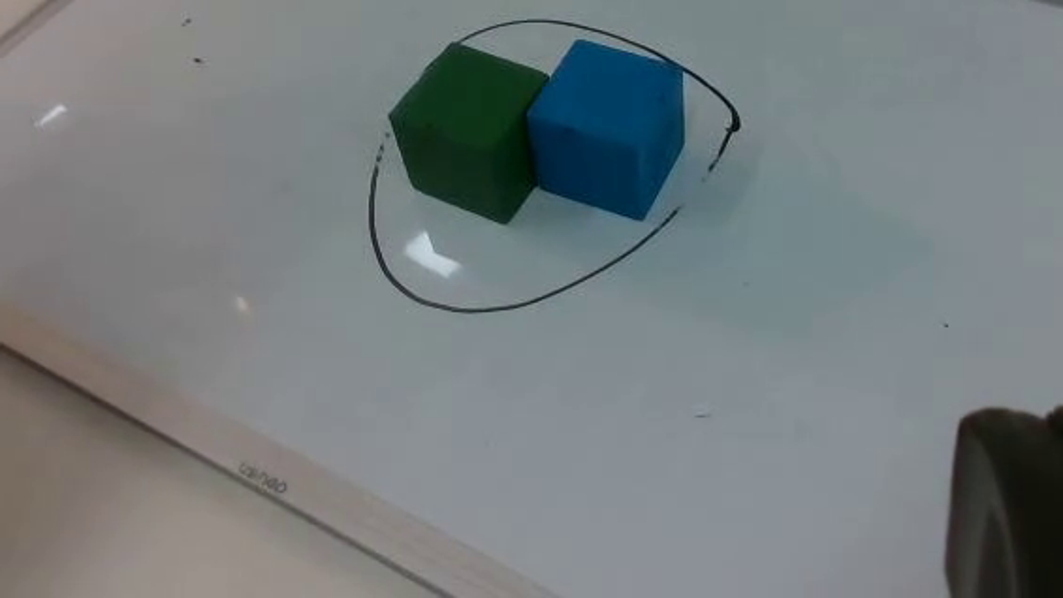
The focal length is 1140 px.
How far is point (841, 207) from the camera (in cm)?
48.8
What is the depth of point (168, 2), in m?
0.608
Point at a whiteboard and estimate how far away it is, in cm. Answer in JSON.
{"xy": [947, 220], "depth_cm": 48.0}
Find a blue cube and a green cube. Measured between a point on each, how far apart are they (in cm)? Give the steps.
Blue cube: at (608, 117), depth ≈ 46.0 cm
Green cube: at (458, 123), depth ≈ 46.2 cm
Difference across the image ≈ 6.1 cm
Depth difference = 46.2 - 46.0 = 0.2 cm
Total distance = sqrt(difference across the image^2 + depth difference^2) = sqrt(6.1^2 + 0.2^2) = 6.1 cm
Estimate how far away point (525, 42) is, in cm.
57.0
